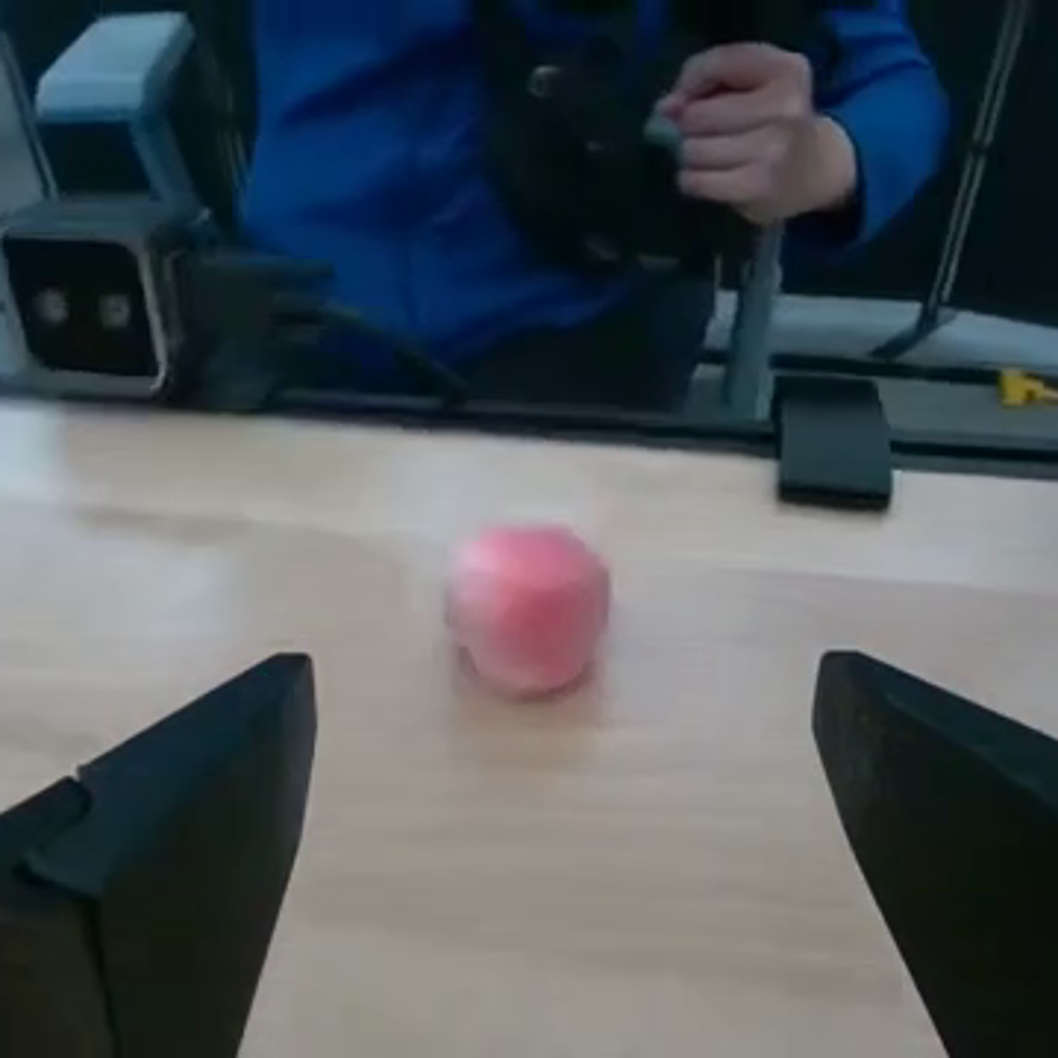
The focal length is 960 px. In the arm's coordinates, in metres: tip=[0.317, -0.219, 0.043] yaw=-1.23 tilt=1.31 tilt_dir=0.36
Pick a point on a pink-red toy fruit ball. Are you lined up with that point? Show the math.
Pink-red toy fruit ball: pixel (527, 598)
Where the gripper would land if it went straight down: (574, 942)
Gap right in the picture ≈ -0.004 m
Gap up in the picture ≈ 0.048 m
Picture right, in the arm's axes = (cos(yaw), sin(yaw)) = (cos(-1.23), sin(-1.23)) = (0.334, -0.942)
Picture up, in the arm's axes = (-sin(yaw), cos(yaw)) = (0.942, 0.334)
Move = gap right · picture right + gap up · picture up = -0.004 · (0.334, -0.942) + 0.048 · (0.942, 0.334) = (0.044, 0.020) m
New position = tip + move = (0.317, -0.219) + (0.044, 0.020) = (0.361, -0.199) m
Distance to move = √(0.044² + 0.020²) = 0.048 m
Lined up (within 0.02 m)? 0.048 ≥ 0.02, so no
